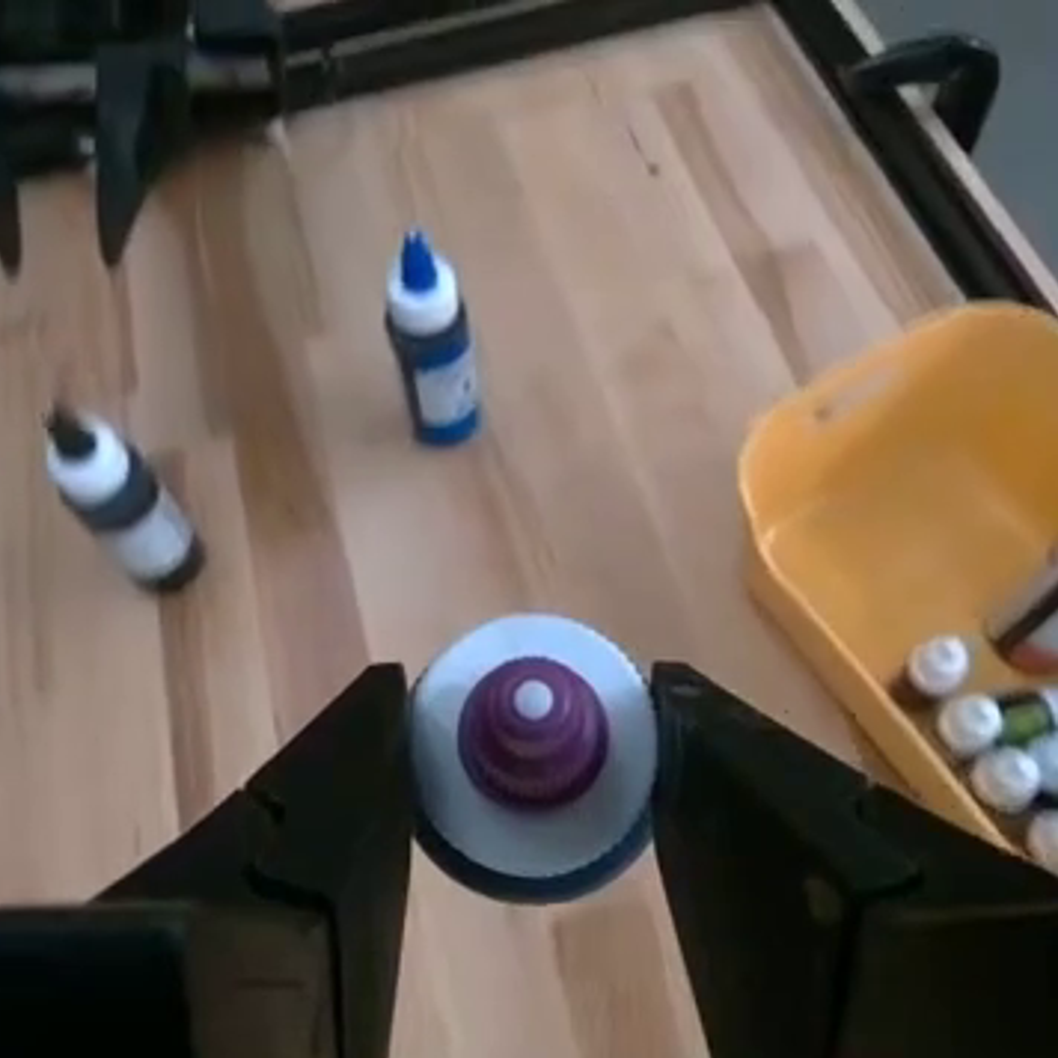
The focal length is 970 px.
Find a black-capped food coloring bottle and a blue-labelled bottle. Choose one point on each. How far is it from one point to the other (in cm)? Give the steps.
Black-capped food coloring bottle: pixel (114, 491), depth ≈ 36.1 cm
Blue-labelled bottle: pixel (432, 340), depth ≈ 38.5 cm
Gap across the image ≈ 13.4 cm
Depth gap = 38.5 - 36.1 = 2.4 cm
Straight-line distance = √(gap across the image² + depth gap²) = √(13.4² + 2.4²) = 13.6 cm
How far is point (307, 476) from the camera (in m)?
0.453
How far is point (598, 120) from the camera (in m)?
0.547
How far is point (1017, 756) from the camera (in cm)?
32.3
